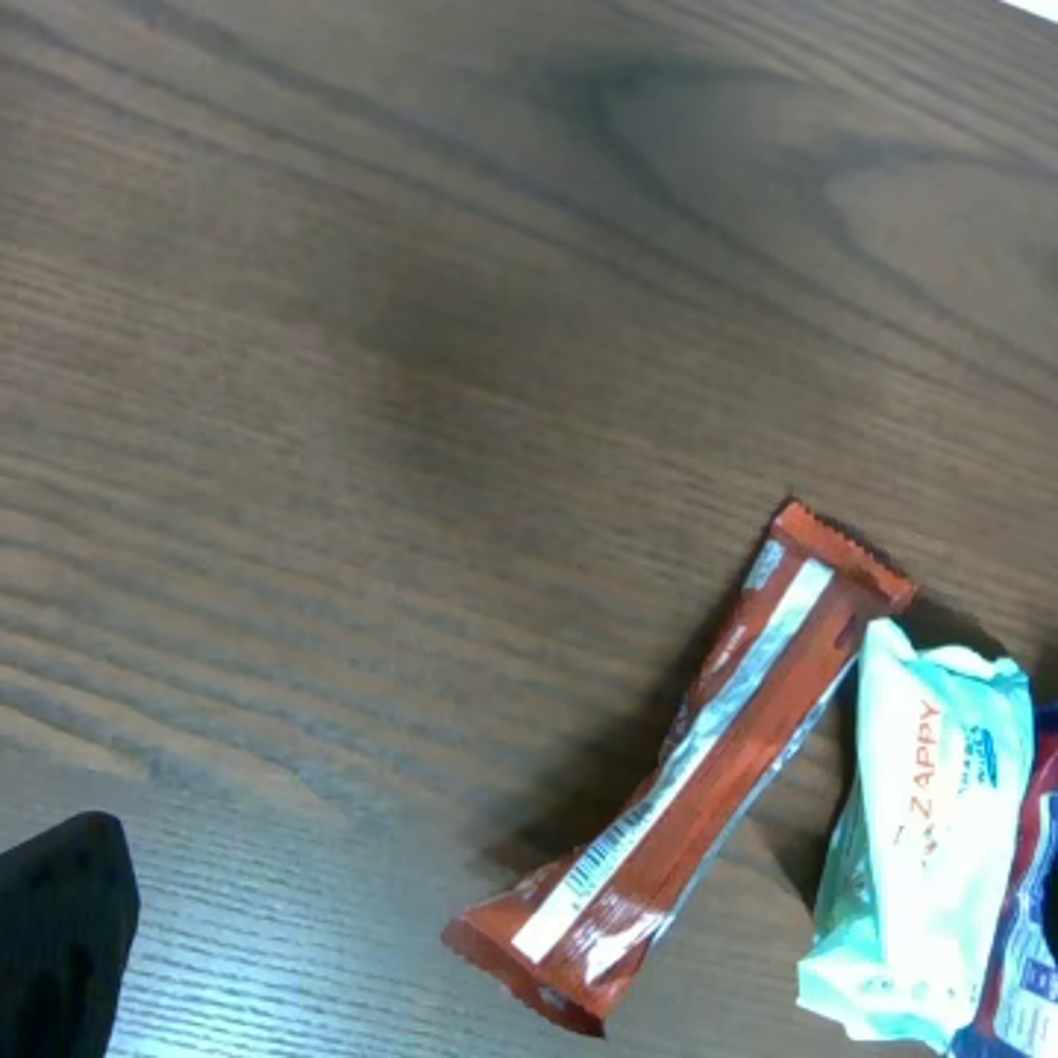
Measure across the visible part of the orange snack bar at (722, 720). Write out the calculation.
Physical size ≈ 17.2 cm
Endpoints: (515, 993), (857, 543)
Size in the image = √((857 − 515)² + (993 − 543)²) = 565 px
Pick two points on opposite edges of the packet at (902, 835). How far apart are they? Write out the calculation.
Physical size ≈ 5.0 cm
Endpoints: (840, 823), (1013, 857)
Size in the image = √((1013 − 840)² + (857 − 823)²) = 176 px
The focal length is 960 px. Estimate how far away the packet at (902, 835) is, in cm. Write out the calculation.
Distance = focal length × physical size / size in the image = 960 × 5.0 / 176 = 27.3 cm
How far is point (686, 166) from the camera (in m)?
0.33
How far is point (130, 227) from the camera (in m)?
0.29
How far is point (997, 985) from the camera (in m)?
0.28
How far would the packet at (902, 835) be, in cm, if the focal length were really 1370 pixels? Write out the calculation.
Distance = focal length × physical size / size in the image = 1370 × 5.0 / 176 = 38.9 cm
